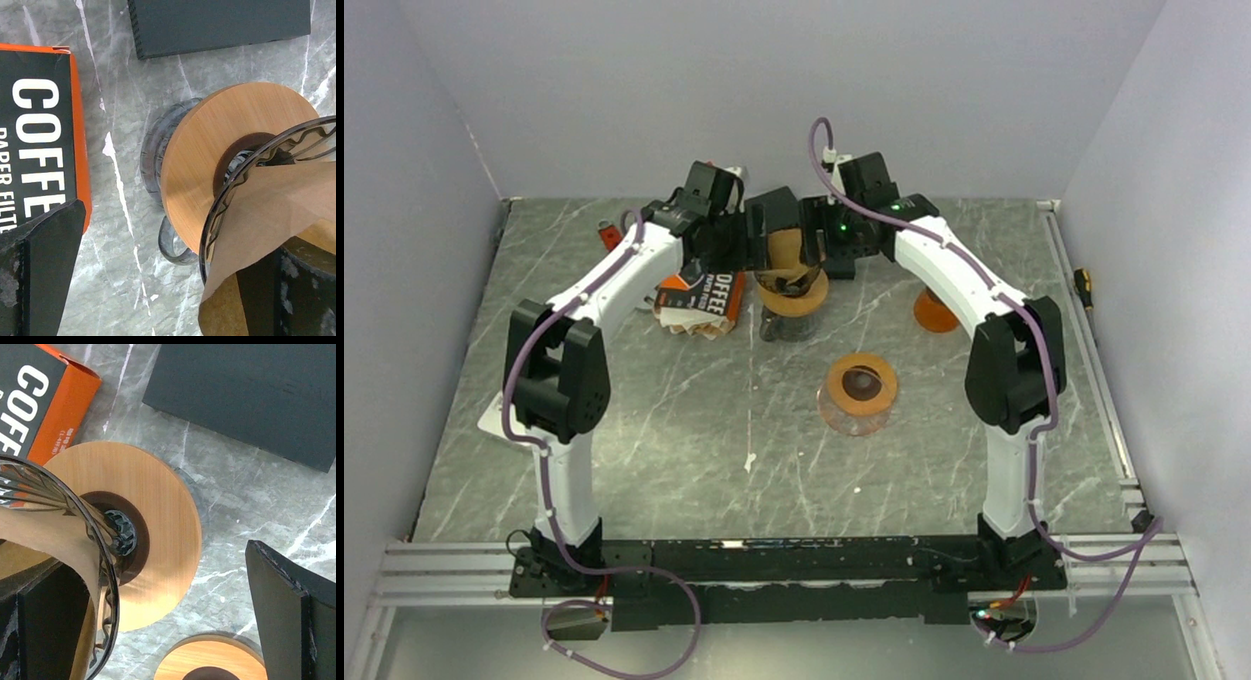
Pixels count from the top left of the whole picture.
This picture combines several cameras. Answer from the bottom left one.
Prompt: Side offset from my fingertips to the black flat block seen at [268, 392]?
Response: 2.7 inches right.

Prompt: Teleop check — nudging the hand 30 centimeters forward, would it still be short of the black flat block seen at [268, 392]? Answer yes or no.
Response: No.

